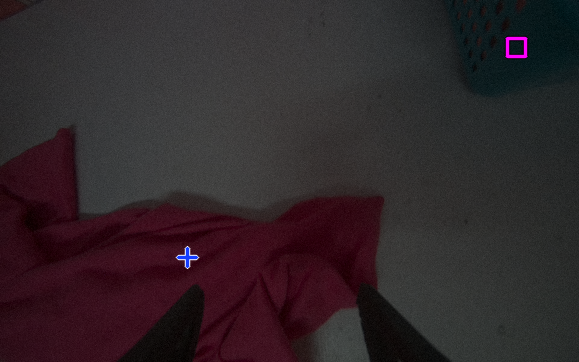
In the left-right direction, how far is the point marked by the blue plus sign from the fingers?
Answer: Close to 9 centimeters to the left.
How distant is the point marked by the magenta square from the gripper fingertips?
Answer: 18 centimeters in a straight line.
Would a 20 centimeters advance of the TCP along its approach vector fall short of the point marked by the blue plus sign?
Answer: No.
